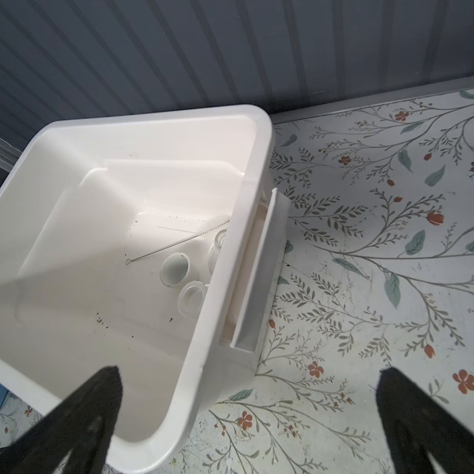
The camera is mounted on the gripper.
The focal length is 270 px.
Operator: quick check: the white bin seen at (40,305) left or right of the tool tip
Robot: left
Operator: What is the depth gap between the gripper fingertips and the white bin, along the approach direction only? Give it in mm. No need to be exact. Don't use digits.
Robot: one hundred ninety-one millimetres
